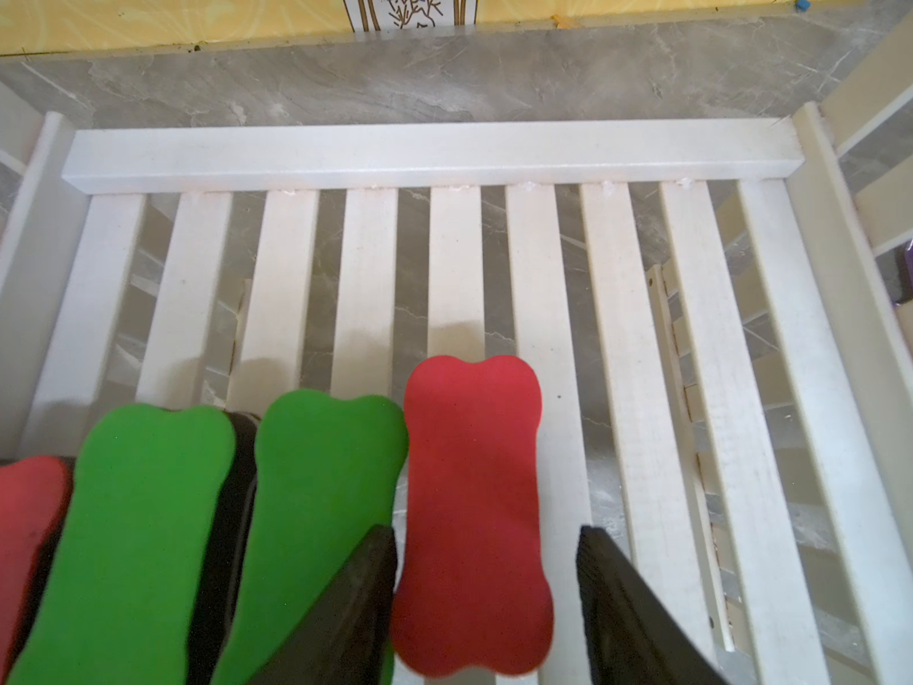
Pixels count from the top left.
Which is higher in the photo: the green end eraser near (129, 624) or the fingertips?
the fingertips
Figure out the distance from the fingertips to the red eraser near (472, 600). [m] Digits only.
0.012
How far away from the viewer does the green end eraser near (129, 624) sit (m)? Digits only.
0.087
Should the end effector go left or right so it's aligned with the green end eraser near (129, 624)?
left
